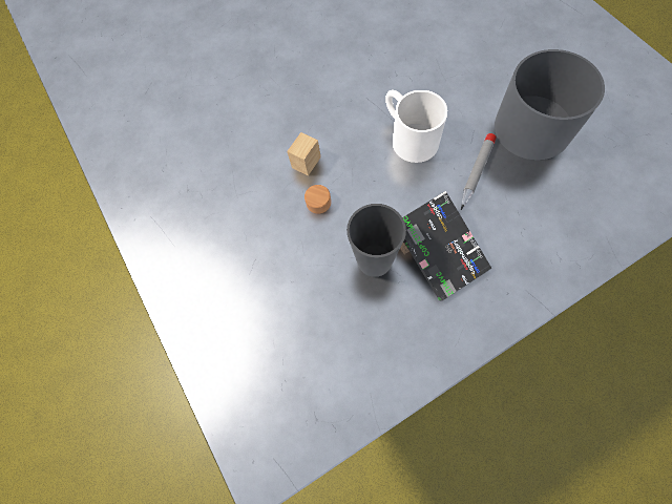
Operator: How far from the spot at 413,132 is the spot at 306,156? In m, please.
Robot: 0.158m
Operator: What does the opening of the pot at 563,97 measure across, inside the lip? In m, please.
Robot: 0.114m
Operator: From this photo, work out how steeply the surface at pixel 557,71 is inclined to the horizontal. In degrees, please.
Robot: 89°
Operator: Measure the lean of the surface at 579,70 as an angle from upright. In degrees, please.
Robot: 0°
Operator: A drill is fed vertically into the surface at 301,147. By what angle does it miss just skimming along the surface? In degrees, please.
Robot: 90°
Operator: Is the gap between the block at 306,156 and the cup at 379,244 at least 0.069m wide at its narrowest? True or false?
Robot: true
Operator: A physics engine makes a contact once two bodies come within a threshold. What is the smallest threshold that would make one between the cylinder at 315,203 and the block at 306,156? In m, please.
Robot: 0.031m
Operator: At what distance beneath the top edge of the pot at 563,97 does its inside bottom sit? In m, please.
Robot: 0.090m
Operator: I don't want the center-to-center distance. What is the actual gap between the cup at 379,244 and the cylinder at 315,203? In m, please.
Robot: 0.080m
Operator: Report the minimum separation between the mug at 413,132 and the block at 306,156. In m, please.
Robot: 0.116m
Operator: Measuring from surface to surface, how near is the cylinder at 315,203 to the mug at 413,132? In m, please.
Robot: 0.128m
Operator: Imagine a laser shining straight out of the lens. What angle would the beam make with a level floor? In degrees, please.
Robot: 69°
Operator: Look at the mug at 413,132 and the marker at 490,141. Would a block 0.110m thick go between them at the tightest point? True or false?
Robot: false
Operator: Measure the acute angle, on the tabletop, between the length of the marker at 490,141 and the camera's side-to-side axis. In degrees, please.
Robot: 65°
